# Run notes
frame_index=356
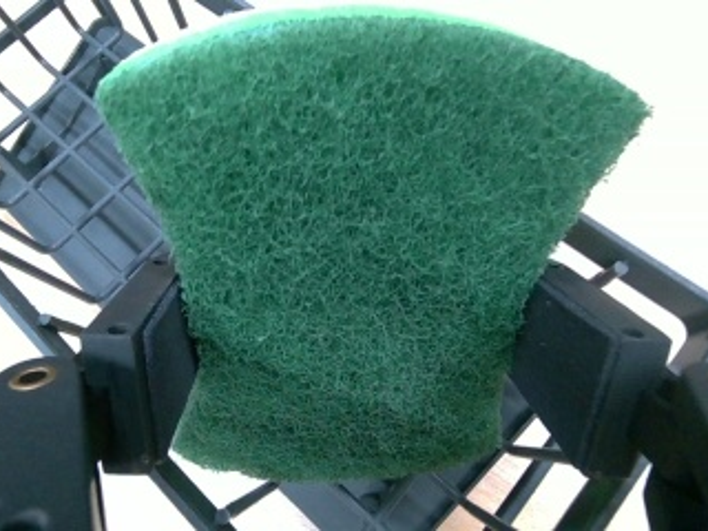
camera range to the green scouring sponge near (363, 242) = 75 mm.
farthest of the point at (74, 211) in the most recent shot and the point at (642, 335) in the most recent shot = The point at (74, 211) in the most recent shot.
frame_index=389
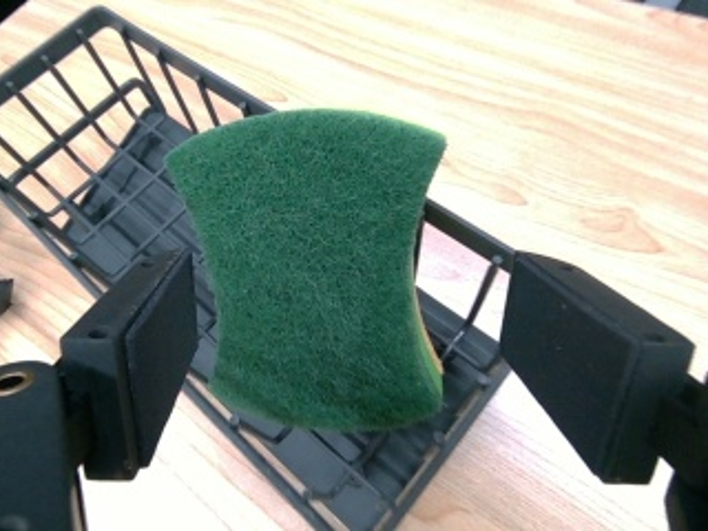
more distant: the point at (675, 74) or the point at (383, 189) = The point at (675, 74).
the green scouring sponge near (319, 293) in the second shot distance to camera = 137 mm.
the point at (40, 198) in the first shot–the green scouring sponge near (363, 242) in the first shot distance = 177 mm.
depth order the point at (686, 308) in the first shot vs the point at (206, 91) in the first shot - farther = The point at (686, 308) in the first shot.
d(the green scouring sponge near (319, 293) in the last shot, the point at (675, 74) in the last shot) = 287 mm.
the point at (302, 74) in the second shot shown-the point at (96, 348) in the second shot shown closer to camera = The point at (96, 348) in the second shot shown.
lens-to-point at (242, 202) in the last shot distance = 130 mm.
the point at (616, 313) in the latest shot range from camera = 82 mm.
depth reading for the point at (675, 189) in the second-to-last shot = 214 mm.
